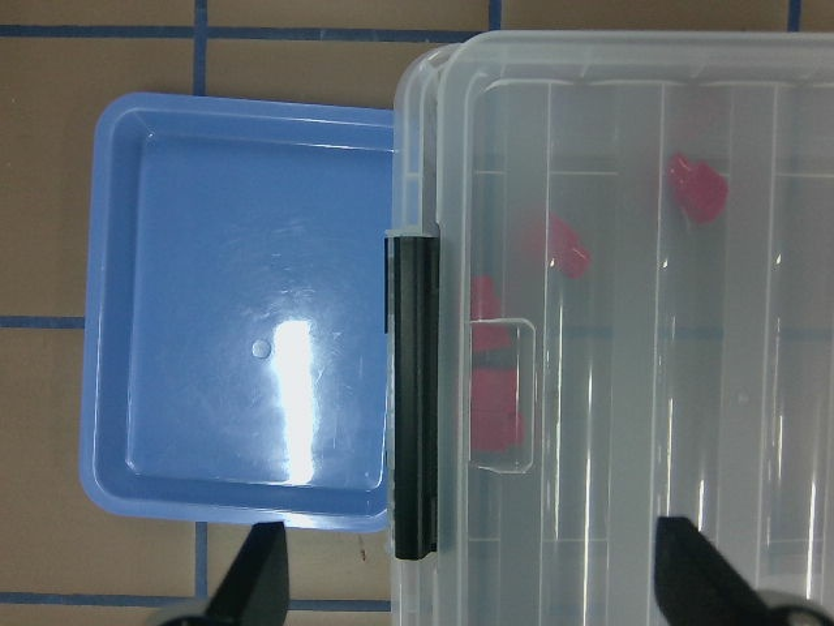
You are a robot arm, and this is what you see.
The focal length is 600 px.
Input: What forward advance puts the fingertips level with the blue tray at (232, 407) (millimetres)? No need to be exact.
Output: About 338 millimeters.
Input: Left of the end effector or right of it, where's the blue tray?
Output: Left.
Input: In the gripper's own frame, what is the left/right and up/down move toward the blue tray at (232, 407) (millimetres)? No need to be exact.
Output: Left 172 millimeters and down 58 millimeters.
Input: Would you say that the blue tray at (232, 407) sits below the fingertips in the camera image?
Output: No.
